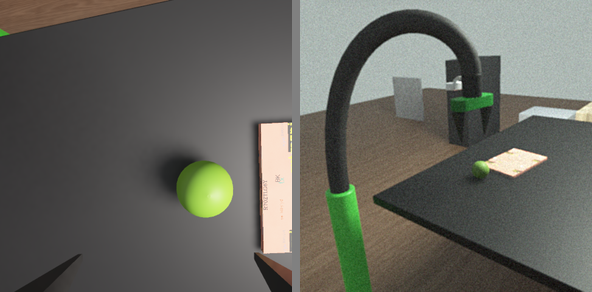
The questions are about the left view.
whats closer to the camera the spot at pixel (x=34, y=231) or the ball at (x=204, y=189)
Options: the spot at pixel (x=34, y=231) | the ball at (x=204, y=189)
the ball at (x=204, y=189)

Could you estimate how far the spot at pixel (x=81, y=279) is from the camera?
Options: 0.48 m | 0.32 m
0.32 m

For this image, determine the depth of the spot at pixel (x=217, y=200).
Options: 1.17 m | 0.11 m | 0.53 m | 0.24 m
0.24 m

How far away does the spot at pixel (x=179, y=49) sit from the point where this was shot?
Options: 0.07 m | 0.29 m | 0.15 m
0.29 m

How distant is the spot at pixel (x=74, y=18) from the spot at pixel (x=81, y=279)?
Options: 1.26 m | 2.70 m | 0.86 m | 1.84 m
0.86 m

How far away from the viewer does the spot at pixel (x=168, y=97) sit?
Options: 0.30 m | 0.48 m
0.30 m

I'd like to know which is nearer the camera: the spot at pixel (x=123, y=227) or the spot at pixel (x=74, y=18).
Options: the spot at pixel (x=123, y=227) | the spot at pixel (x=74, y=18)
the spot at pixel (x=123, y=227)

